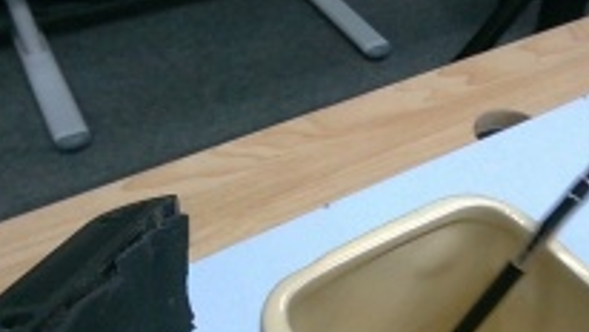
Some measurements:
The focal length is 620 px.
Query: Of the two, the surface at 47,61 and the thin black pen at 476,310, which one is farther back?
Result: The surface at 47,61.
